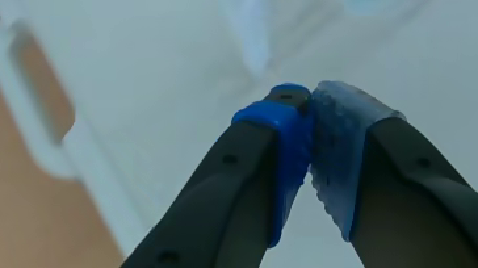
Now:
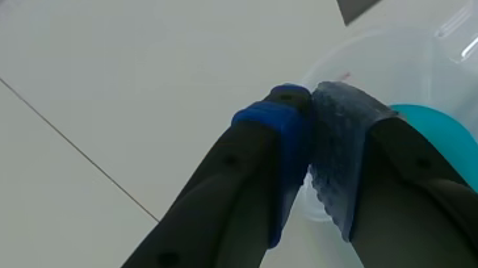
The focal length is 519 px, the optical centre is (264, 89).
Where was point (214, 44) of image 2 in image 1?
out of view
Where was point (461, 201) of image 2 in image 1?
on the gripper
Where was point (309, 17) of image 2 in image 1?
out of view
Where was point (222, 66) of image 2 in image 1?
out of view
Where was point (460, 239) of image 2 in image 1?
on the gripper
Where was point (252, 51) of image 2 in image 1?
out of view
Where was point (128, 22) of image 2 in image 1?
out of view
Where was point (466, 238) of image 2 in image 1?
on the gripper
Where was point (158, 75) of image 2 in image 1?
out of view
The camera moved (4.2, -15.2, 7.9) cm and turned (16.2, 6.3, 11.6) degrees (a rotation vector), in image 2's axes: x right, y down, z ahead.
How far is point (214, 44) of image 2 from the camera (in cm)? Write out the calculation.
Match in image 1: out of view, so can't triangulate
Estimated depth ≈ 37.2 cm
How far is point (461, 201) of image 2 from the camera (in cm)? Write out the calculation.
Match in image 1: it moves with the camera, so can't triangulate
Estimated depth ≈ 6.9 cm
